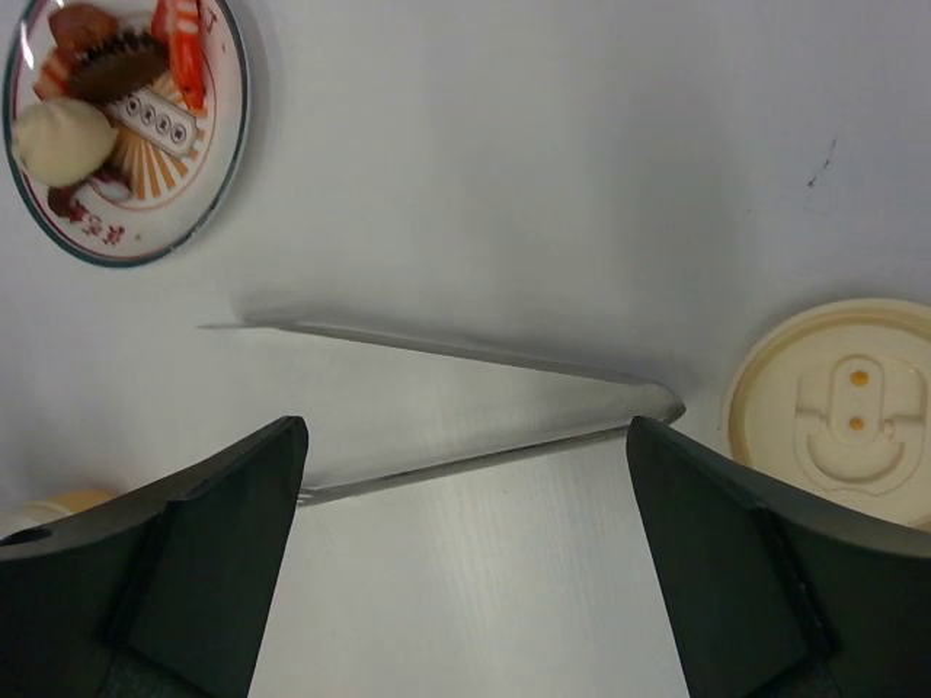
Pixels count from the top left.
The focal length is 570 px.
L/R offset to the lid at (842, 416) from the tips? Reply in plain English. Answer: For the lid at (842, 416): 173 mm right.
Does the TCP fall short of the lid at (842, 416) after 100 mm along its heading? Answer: No
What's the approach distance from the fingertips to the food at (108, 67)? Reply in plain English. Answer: That'd be 275 mm.
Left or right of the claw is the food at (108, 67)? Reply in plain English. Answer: Hmm, left.
